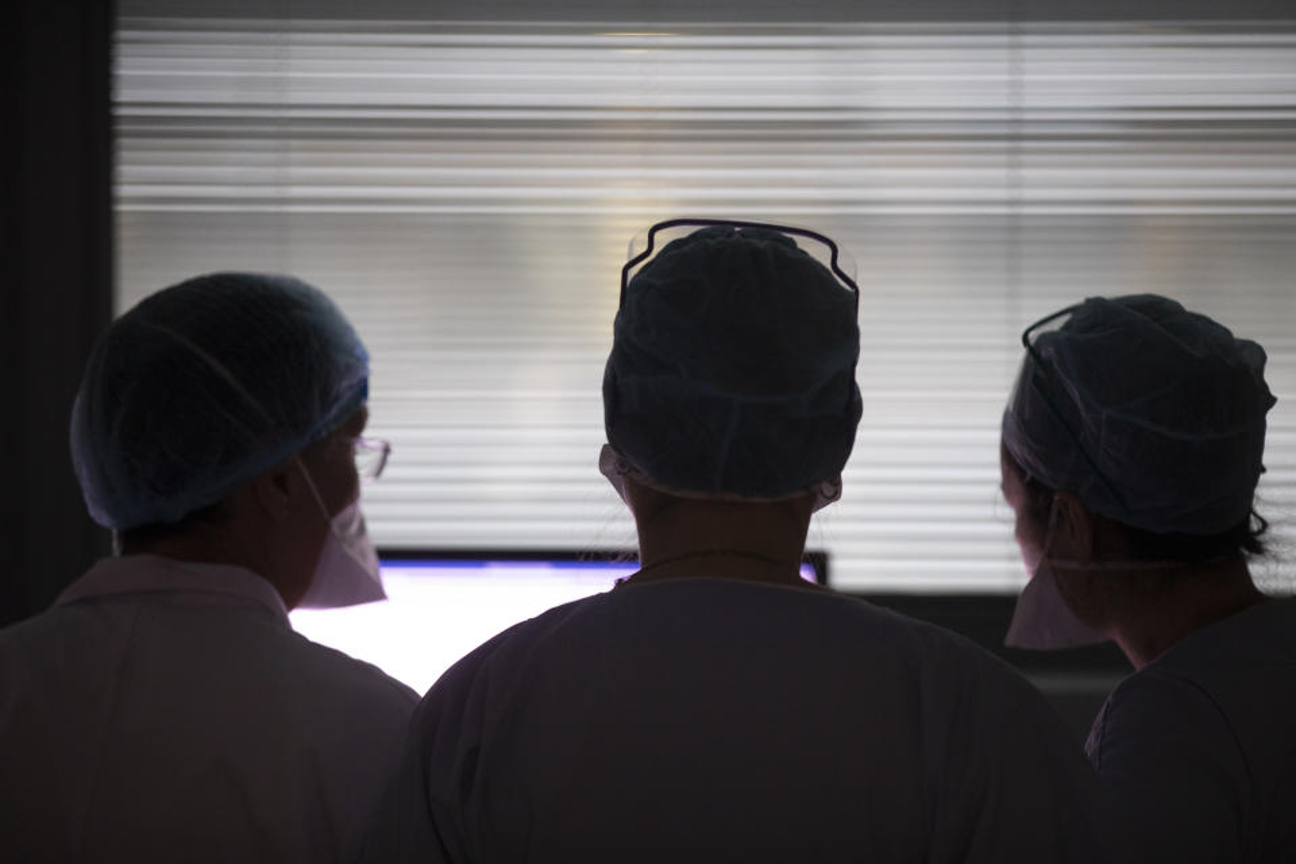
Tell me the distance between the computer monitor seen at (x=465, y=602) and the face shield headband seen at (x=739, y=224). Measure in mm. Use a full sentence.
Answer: The face shield headband seen at (x=739, y=224) lies at a distance from the computer monitor seen at (x=465, y=602) of about 520 millimeters.
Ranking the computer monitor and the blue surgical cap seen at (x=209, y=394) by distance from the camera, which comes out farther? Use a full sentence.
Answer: Between the computer monitor and the blue surgical cap seen at (x=209, y=394), the one lying at greater depth is the computer monitor.
